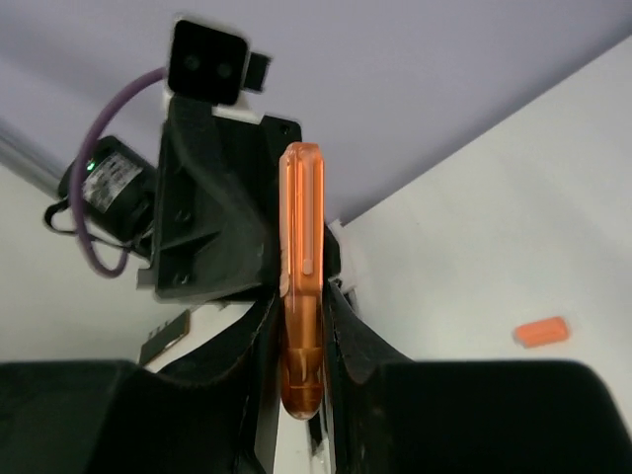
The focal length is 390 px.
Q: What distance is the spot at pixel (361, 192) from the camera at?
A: About 28.7 inches
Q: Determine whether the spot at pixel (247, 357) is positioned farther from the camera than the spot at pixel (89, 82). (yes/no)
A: No
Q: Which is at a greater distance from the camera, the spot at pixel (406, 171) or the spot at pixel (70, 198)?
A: The spot at pixel (406, 171)
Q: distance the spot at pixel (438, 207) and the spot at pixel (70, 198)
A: About 19.5 inches
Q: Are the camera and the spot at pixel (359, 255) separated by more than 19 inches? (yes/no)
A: Yes
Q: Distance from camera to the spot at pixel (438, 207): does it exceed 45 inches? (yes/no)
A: No
